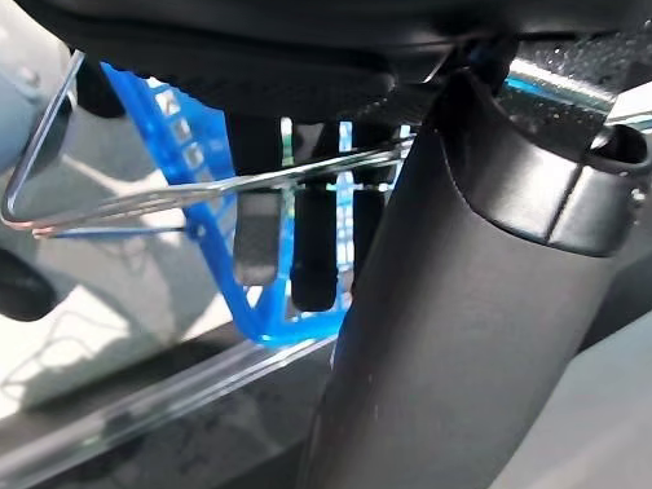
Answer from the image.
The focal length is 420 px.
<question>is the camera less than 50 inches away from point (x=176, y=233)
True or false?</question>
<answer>True</answer>
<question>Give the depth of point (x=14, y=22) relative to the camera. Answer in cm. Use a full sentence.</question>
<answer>From the viewpoint of this photo, point (x=14, y=22) is 44.2 centimeters away.</answer>
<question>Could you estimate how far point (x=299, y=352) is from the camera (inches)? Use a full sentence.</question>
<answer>Point (x=299, y=352) has a depth from the camera of 21.3 inches.</answer>
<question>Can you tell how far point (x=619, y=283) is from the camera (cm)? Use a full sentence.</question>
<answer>From the lens, point (x=619, y=283) is about 63.5 centimeters away.</answer>
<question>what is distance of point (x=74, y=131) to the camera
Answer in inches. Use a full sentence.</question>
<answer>Relative to the camera, point (x=74, y=131) sits at a depth of 19.3 inches.</answer>
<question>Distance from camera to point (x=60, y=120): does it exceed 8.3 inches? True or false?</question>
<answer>True</answer>
